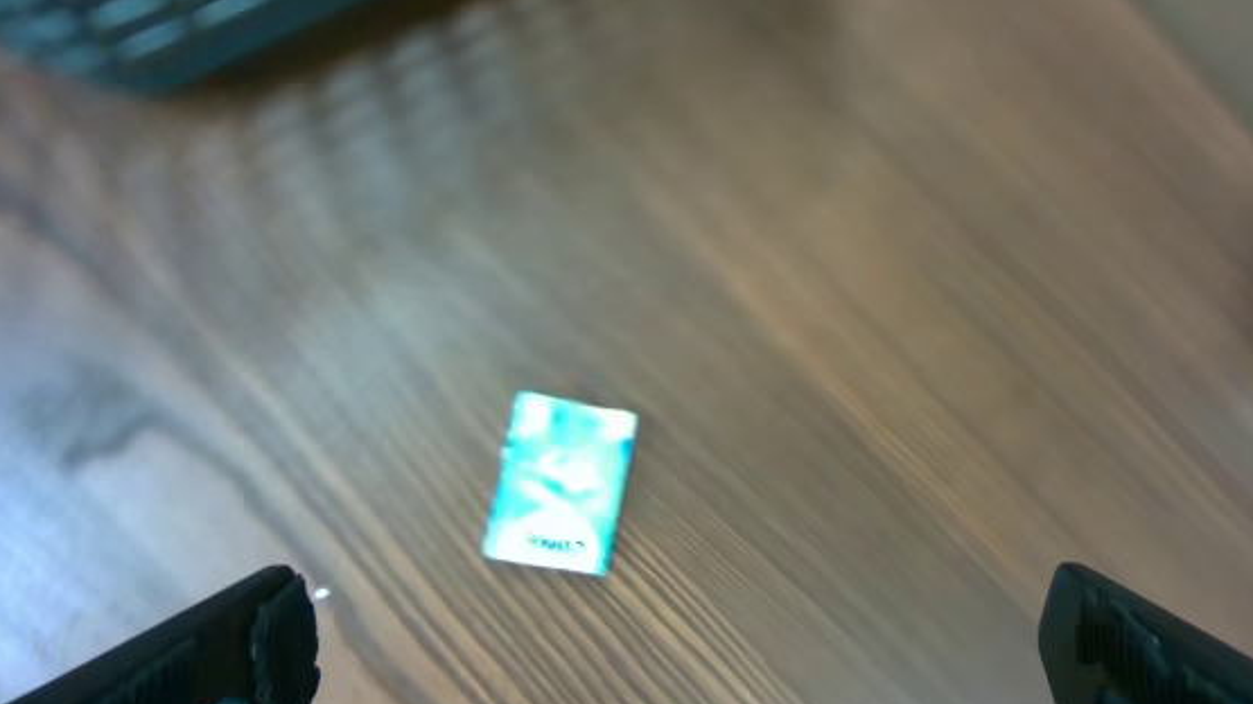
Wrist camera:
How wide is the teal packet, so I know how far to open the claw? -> approximately 2.2 inches
